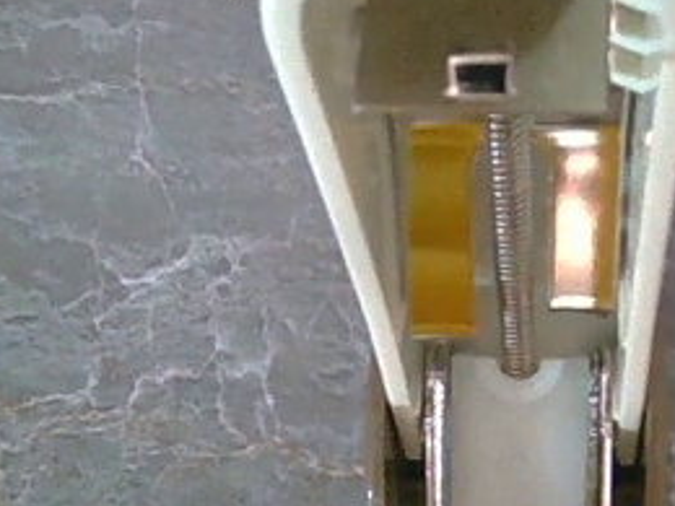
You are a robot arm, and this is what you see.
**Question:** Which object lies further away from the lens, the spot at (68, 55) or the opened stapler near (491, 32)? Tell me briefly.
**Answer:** The spot at (68, 55) is further away.

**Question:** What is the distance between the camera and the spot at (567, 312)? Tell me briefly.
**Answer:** It's about 8.1 cm away.

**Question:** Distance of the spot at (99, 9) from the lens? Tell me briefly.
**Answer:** Maybe 12.4 cm.

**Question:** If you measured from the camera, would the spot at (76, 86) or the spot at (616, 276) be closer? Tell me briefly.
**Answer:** Closer: the spot at (616, 276)

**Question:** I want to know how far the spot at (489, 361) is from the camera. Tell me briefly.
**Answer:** It's about 9.0 cm away.

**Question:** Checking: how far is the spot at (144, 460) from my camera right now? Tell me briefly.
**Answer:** It's roughly 12.2 cm from the lens.

